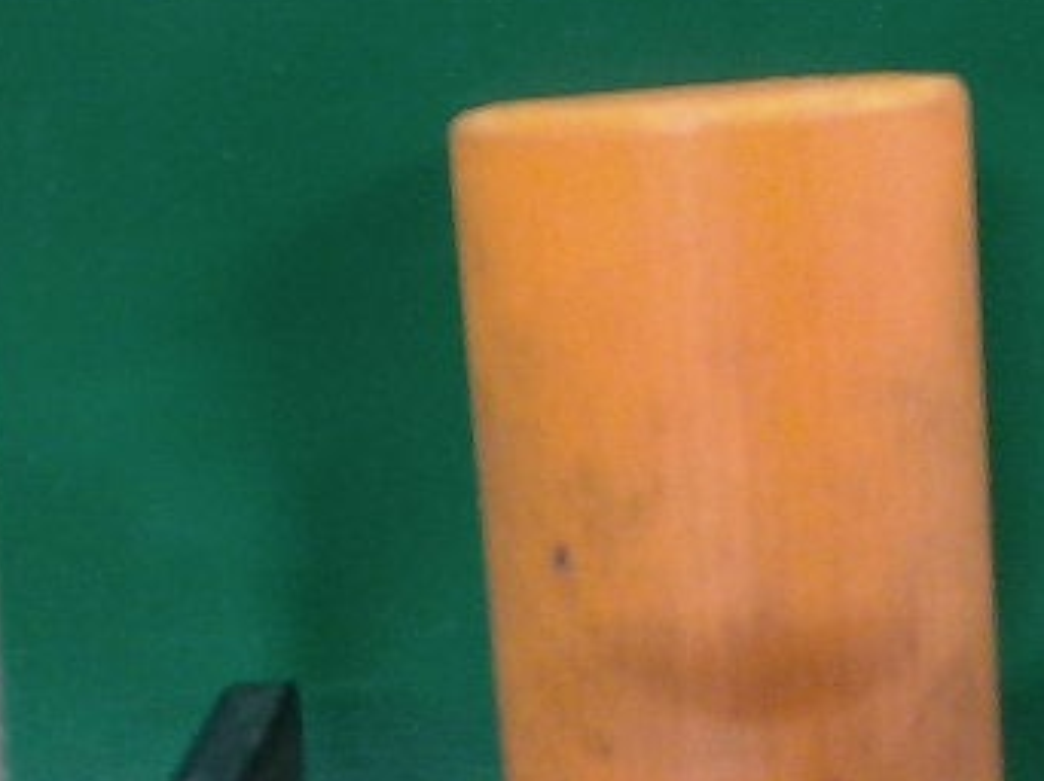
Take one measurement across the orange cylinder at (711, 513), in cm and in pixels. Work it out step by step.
Real size ≈ 4.6 cm
Edge pixels: (483, 526), (989, 499)
Size in pixels = √((989 - 483)² + (526 - 499)²) = 507 px
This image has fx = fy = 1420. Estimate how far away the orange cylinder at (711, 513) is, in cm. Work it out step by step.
Depth = focal length · real size / size in pixels = 1420 · 4.6 / 507 = 12.9 cm
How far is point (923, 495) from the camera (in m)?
0.123
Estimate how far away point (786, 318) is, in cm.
11.7
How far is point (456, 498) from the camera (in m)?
0.148
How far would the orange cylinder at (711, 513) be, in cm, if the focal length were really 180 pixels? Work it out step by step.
Depth = focal length · real size / size in pixels = 180 · 4.6 / 507 = 1.6 cm
